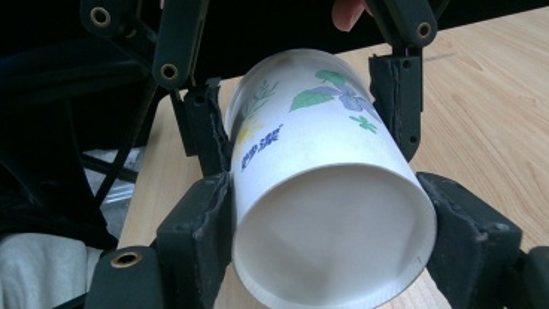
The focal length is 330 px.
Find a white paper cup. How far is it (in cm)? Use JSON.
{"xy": [334, 215], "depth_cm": 7.7}
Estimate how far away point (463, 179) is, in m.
0.27
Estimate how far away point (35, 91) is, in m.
0.29
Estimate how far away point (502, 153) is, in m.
0.28
